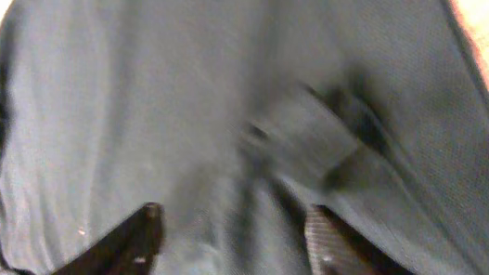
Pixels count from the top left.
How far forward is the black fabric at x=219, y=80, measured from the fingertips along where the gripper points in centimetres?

6 cm

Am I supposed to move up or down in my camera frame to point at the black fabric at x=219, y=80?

up

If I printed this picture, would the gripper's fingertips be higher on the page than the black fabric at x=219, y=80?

no

